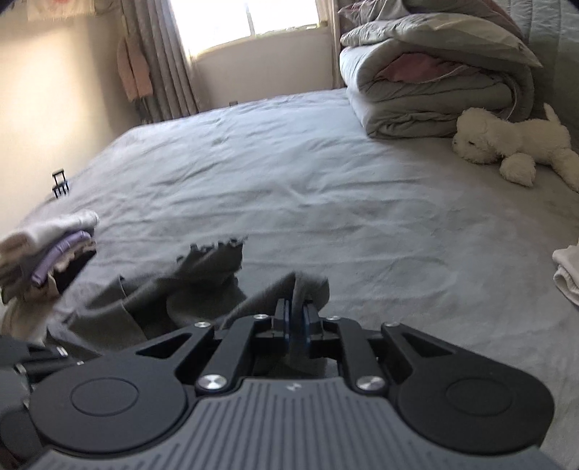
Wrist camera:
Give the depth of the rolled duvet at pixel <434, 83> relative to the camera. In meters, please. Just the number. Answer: 0.467
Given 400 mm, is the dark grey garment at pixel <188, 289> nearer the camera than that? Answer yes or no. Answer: yes
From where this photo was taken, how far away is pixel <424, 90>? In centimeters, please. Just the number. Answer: 48.5
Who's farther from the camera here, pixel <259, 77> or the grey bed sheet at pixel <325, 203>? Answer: pixel <259, 77>
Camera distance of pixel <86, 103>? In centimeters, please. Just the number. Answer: 151.9
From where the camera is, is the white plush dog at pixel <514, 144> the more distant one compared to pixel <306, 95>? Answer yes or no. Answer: no
